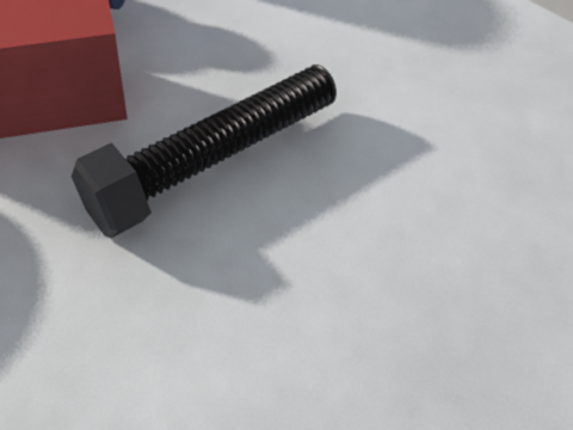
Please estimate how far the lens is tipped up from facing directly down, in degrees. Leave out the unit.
37
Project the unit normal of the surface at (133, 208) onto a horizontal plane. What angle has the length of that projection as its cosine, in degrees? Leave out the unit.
30
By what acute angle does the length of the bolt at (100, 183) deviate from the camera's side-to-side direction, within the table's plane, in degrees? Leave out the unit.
39
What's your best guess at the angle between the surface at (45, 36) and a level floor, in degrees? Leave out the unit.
2
